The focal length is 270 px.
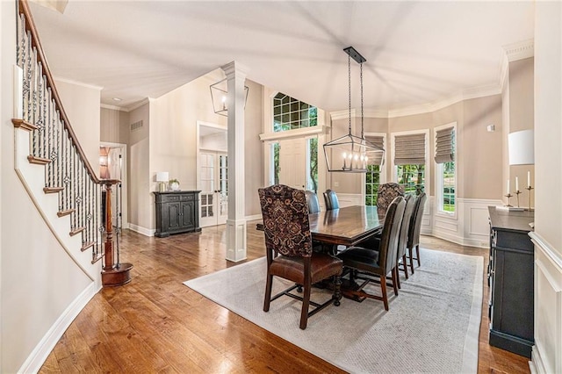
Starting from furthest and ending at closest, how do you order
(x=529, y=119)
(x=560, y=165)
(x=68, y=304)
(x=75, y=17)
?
(x=529, y=119)
(x=75, y=17)
(x=68, y=304)
(x=560, y=165)

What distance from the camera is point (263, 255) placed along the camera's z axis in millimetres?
4301

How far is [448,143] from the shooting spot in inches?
206

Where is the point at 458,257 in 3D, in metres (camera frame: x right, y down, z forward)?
(2.74, 1.09, 4.10)

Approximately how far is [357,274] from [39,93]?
361cm

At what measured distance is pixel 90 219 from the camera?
9.92 ft

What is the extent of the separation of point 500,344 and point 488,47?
3.36 m

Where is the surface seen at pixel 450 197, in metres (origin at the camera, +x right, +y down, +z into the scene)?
(3.43, 0.20, 5.38)

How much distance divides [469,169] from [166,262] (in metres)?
5.42

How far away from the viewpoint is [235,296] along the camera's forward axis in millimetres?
2781

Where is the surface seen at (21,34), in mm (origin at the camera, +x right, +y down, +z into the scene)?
(-1737, -1020, 1783)

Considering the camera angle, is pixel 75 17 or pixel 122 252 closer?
pixel 75 17

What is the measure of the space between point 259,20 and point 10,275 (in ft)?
9.30

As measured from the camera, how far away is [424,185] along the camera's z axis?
5.84m

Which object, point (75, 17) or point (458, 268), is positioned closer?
point (75, 17)

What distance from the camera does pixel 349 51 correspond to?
11.0 ft

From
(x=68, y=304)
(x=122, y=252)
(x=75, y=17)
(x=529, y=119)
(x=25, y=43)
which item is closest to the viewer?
(x=25, y=43)

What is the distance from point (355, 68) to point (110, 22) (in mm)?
3128

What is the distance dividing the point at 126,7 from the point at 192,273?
9.87 feet

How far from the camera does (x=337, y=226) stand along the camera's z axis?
279 cm

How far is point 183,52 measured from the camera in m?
3.43

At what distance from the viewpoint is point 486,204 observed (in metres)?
4.73
